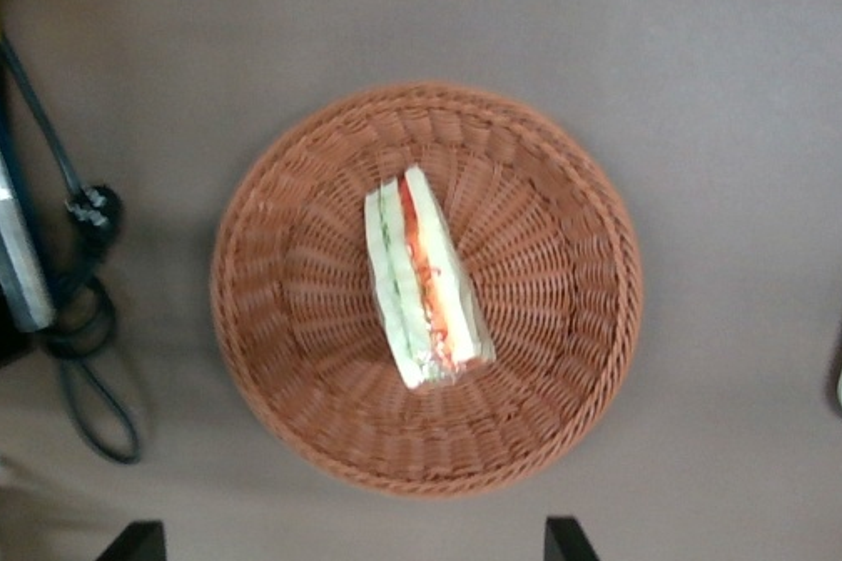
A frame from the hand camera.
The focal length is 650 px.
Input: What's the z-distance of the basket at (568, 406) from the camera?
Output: 47.3 centimetres.
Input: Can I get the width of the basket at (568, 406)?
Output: 29.4 centimetres.
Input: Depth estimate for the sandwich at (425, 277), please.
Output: 39.6 centimetres.
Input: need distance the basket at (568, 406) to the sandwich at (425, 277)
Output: 15.7 centimetres.
